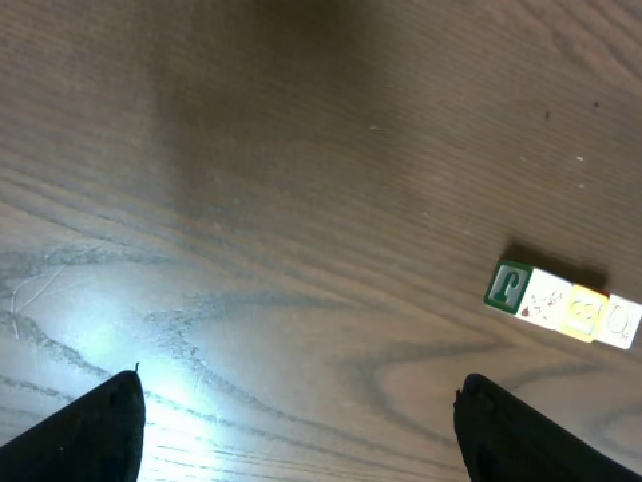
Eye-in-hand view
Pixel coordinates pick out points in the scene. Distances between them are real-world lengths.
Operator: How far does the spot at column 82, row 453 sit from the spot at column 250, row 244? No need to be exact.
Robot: Roughly 6 inches.
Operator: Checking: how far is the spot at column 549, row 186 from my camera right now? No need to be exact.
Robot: Depth: 11 inches.
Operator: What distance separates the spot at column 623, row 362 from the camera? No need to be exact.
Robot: The camera is 13 inches from the spot at column 623, row 362.
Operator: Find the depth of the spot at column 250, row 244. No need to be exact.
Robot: It's roughly 9 inches from the lens.
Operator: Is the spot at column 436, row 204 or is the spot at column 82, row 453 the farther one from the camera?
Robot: Probably the spot at column 436, row 204.
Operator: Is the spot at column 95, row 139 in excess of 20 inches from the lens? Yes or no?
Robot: no
